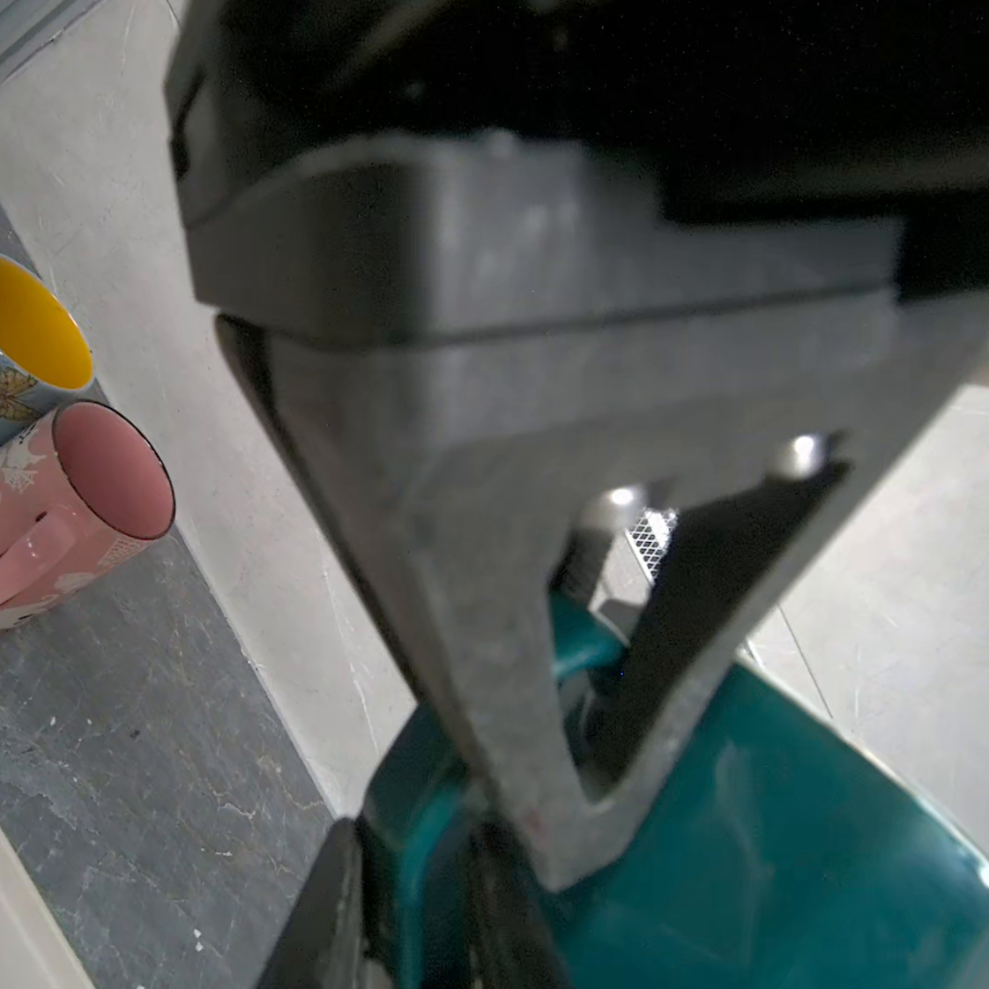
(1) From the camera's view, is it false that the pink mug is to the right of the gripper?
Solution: yes
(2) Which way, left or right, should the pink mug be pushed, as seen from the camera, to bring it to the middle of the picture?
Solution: right
